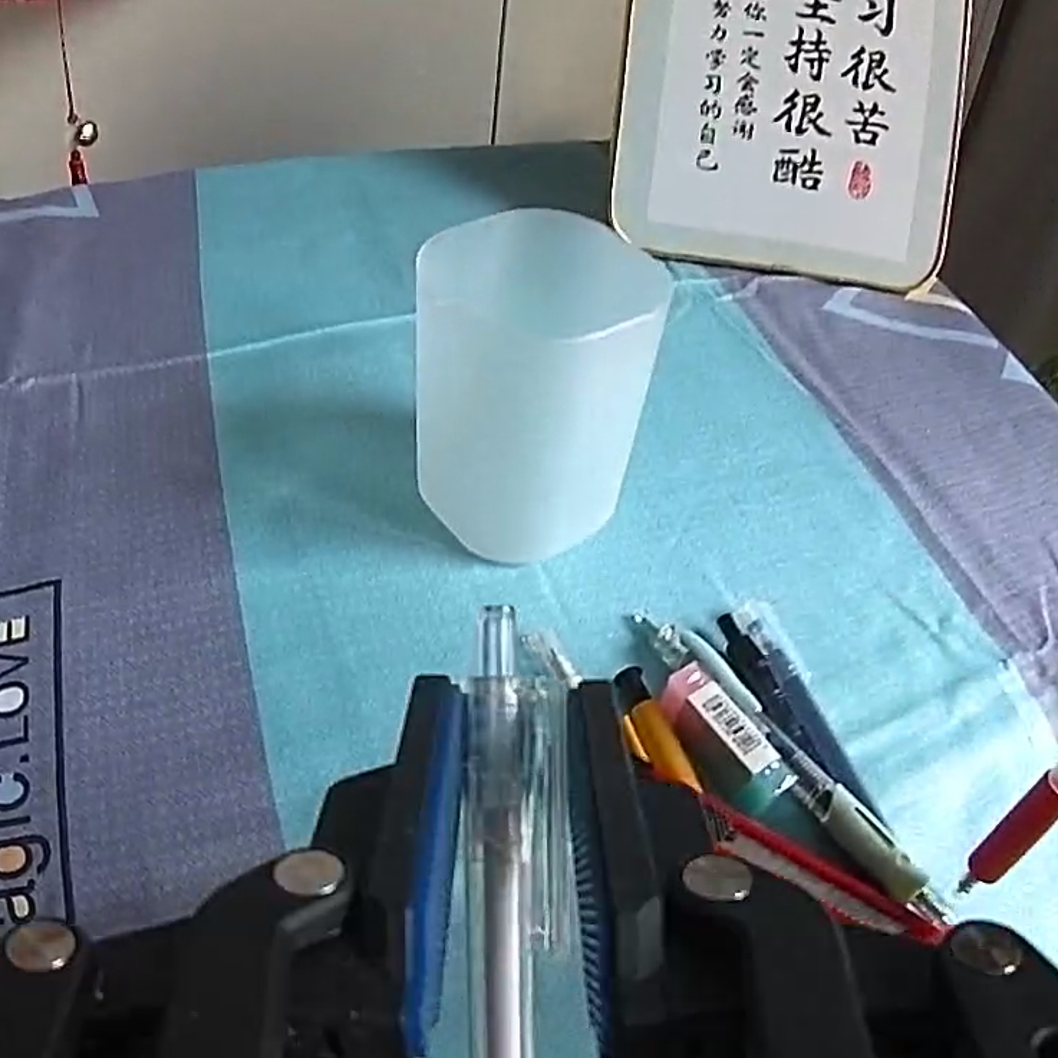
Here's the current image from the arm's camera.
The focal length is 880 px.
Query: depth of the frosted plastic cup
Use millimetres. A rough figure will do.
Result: 275 mm
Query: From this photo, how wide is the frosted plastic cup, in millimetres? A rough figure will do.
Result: 71 mm
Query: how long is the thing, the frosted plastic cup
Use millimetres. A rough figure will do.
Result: 117 mm
